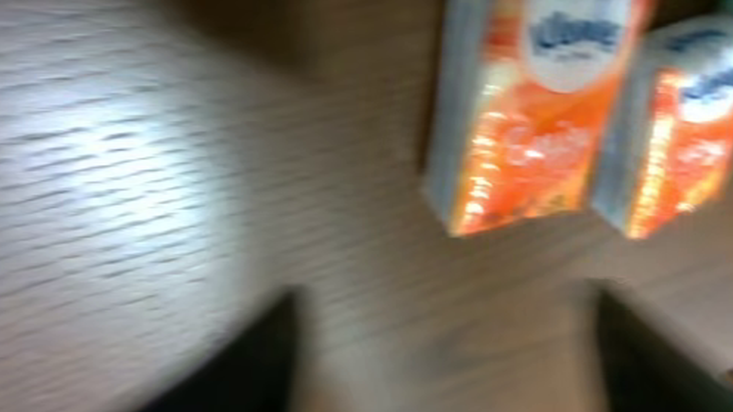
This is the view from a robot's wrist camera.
forward fingertip travel left to the package near 546,19:
5 cm.
TCP correction for the package near 546,19:
Right: 3 cm, up: 5 cm.
